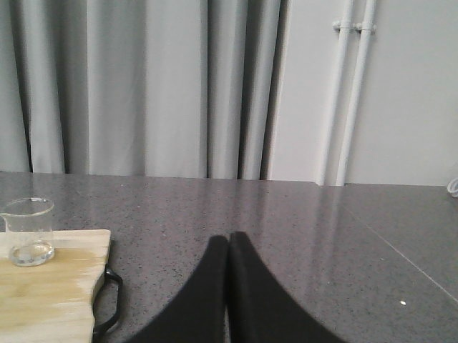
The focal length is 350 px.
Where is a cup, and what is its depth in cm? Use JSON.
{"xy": [29, 232], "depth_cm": 37.1}
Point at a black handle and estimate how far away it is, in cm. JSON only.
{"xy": [109, 301], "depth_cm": 35.6}
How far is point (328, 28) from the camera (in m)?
0.747
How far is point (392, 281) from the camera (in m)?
0.436
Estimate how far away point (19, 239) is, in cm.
37.1
